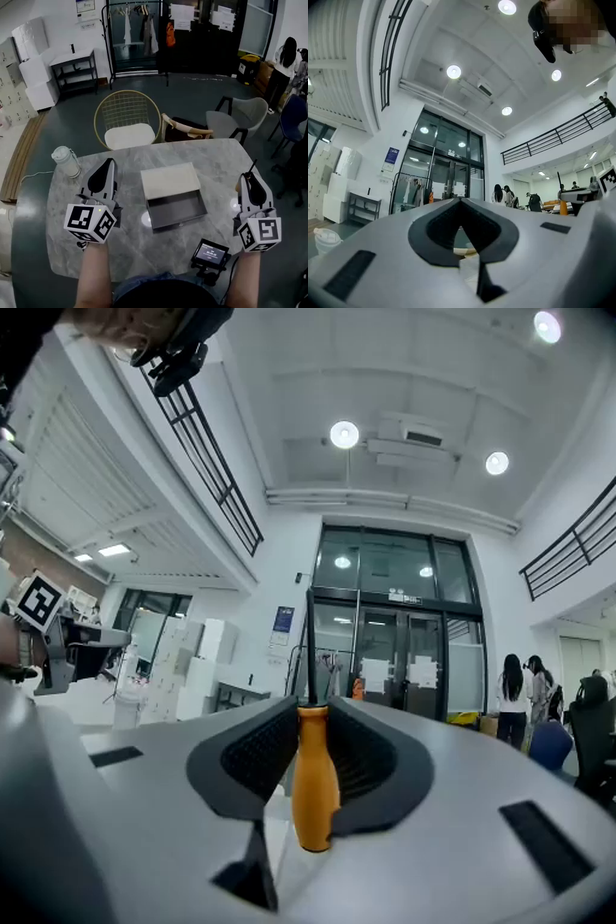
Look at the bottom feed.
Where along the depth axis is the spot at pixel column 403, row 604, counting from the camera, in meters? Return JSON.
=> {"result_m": 3.00}
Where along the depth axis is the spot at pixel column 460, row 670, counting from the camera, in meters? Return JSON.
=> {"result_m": 2.56}
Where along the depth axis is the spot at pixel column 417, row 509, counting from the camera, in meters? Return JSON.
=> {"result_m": 3.20}
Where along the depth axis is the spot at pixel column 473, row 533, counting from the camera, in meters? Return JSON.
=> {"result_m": 3.00}
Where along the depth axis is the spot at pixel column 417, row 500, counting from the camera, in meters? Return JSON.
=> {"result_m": 2.99}
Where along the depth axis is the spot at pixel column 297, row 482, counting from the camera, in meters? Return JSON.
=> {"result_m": 4.09}
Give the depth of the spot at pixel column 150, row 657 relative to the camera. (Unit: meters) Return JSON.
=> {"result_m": 3.41}
